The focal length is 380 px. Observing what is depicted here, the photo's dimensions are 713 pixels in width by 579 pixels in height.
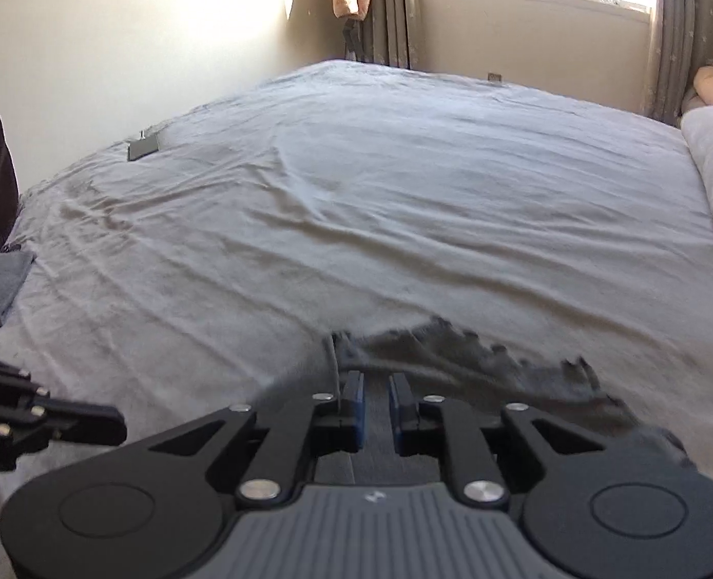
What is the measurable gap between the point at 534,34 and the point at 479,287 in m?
2.177

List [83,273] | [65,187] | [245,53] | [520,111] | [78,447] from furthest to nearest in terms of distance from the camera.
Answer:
1. [245,53]
2. [520,111]
3. [65,187]
4. [83,273]
5. [78,447]

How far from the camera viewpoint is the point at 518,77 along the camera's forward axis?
6.102 ft

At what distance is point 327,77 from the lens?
122.6 cm

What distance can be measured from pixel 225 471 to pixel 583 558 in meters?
0.064

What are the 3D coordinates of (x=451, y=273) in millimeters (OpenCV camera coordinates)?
(84, -14, 332)

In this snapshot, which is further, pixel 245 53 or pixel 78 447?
pixel 245 53

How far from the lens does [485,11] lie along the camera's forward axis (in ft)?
5.669

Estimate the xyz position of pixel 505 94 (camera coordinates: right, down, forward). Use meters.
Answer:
(0.431, -0.570, 0.949)

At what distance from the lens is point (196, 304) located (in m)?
0.326

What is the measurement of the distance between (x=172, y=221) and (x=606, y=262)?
20.22 inches

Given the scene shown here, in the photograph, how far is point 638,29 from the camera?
1.247 m

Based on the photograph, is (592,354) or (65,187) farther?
(65,187)

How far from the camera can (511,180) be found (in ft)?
1.571

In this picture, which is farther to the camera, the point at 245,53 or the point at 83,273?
the point at 245,53

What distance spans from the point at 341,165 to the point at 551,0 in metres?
2.038

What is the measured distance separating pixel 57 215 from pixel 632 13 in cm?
253.4

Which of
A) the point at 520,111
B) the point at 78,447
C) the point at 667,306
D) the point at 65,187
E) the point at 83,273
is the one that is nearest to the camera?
the point at 78,447

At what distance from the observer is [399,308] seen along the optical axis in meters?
0.303

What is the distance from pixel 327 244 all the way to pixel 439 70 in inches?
89.32

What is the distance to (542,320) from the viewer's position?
278mm

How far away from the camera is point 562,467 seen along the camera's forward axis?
0.056 meters

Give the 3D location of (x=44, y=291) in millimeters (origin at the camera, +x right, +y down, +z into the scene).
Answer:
(-396, 3, 363)
